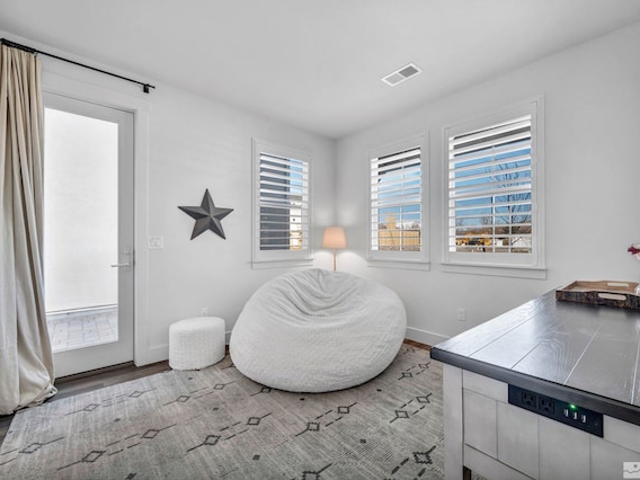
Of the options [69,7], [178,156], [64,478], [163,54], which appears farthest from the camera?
[178,156]

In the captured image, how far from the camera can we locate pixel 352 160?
4.35 m

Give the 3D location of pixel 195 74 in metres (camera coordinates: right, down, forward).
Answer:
(-1.15, -1.53, 2.91)

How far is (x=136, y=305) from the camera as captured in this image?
2911 mm

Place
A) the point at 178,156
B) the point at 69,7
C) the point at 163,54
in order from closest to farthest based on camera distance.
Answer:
the point at 69,7, the point at 163,54, the point at 178,156

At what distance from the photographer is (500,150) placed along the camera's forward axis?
110 inches

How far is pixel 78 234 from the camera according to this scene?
8.88ft

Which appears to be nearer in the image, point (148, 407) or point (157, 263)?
point (148, 407)

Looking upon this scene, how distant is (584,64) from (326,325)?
2896 millimetres

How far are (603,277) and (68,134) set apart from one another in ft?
14.5

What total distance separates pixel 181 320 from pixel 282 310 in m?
1.08

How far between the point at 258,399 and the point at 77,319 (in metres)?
1.76

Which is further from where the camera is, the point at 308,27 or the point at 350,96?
the point at 350,96

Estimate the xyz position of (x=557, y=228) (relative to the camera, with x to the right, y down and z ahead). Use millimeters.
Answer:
(1962, -98, 2482)

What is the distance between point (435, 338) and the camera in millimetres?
3310

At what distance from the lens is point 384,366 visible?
98.3 inches

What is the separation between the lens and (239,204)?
11.8ft

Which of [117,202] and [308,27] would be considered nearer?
[308,27]

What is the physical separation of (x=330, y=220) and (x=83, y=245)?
2865mm

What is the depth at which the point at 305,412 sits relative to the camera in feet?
6.70

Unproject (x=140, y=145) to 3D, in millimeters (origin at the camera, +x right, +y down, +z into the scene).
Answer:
(-1656, -870, 2928)

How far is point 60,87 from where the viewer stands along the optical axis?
2.56 meters

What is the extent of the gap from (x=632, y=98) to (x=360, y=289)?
2.64 metres
